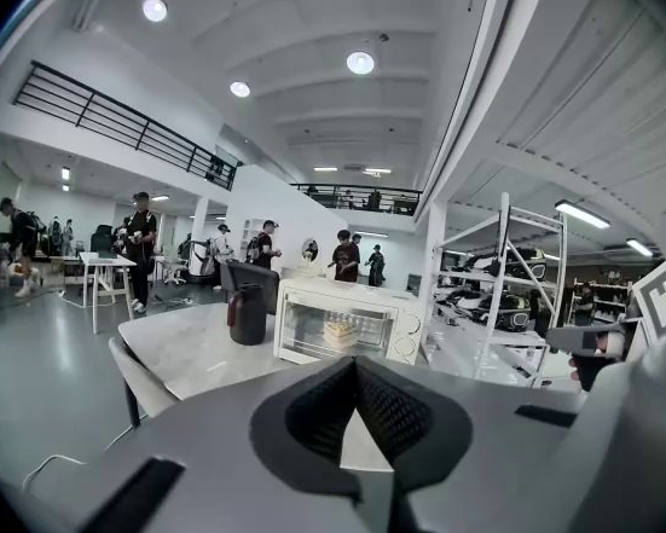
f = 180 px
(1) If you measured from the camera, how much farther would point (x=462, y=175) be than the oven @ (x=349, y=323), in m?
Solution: by 1.20 m
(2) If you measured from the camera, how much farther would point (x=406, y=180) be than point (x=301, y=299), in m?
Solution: by 5.29 m
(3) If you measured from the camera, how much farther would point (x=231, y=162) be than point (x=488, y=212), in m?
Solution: by 2.31 m
